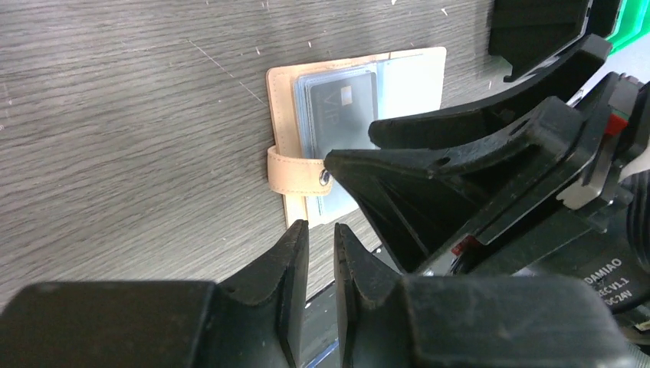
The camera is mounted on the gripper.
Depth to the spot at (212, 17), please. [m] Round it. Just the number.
0.15
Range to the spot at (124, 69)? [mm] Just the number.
133
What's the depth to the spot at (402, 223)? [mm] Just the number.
167
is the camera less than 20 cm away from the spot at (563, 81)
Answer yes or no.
Yes
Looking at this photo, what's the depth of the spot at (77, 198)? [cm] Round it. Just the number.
13
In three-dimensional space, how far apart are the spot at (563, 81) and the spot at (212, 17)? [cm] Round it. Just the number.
15
